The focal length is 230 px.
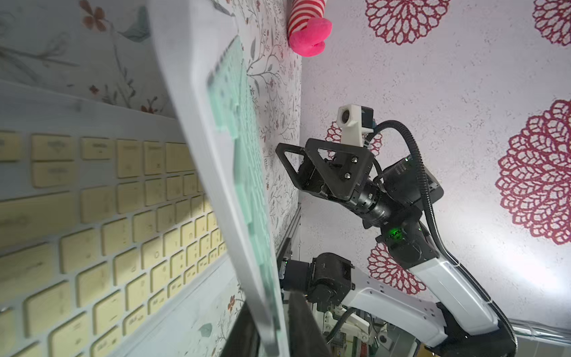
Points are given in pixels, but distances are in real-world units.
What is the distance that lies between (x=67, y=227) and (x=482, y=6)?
2.807 feet

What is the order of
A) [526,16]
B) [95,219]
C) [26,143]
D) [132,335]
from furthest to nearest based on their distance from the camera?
[526,16]
[132,335]
[95,219]
[26,143]

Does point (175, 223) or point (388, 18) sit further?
point (388, 18)

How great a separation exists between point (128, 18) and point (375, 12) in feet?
2.30

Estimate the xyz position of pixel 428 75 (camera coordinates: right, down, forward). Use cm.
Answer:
(39.2, -26.5, 62.3)

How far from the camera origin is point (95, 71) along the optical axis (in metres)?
0.10

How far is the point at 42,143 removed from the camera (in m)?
0.08

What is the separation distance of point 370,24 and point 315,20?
0.31 metres

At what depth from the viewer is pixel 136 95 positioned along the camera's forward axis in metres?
0.12

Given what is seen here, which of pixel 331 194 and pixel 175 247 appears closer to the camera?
pixel 175 247

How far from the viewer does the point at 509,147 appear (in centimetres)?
61.3

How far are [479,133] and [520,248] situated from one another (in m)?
0.34

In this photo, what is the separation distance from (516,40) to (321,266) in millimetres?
701

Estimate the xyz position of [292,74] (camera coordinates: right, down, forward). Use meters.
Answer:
(0.013, -0.208, 0.482)

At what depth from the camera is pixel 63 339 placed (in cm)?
9.2

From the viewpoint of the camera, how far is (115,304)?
0.374 feet

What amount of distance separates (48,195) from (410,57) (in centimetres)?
76.4

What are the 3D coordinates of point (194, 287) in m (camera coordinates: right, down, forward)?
(-0.072, 0.081, 0.181)

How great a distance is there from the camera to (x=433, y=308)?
45.6 cm

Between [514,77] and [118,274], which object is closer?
[118,274]

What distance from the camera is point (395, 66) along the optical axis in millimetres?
639

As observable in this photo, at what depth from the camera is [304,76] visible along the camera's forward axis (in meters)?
0.70

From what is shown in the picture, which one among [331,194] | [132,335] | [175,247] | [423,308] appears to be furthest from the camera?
[423,308]
